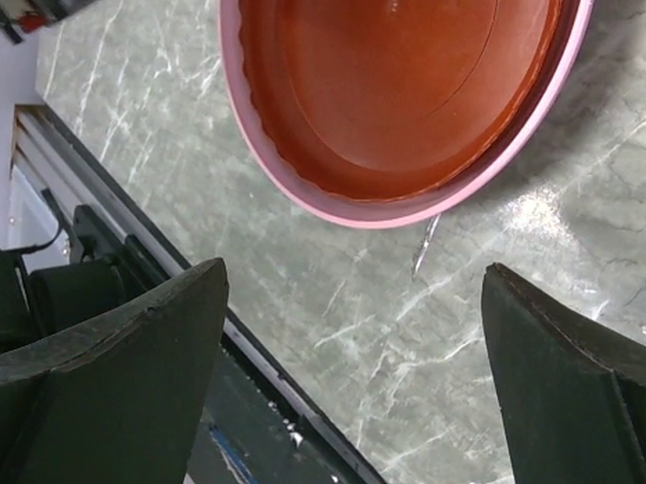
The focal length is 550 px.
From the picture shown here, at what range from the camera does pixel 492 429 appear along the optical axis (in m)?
0.232

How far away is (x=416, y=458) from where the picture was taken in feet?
0.874

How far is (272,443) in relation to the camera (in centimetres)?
34.9

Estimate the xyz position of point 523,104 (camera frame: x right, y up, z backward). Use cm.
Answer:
(7.0, 4.8, -18.3)

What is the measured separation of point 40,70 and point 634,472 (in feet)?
2.101

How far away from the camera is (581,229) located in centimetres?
19.1

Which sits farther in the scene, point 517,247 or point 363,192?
point 363,192

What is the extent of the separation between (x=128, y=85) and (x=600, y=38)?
1.189 ft

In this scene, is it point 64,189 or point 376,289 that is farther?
point 64,189

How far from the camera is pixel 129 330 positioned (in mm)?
99

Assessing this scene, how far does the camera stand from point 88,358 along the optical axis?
0.283 feet

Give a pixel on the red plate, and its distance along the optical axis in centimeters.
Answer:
(401, 31), 23.3 centimeters

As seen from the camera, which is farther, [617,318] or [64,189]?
[64,189]

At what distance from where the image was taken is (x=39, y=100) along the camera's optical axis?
0.633m

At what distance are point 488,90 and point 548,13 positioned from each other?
0.036 meters

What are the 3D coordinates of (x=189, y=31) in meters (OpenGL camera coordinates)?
(-0.089, 0.140, -0.362)

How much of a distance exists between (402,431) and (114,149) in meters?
0.338

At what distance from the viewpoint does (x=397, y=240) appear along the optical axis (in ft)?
0.840
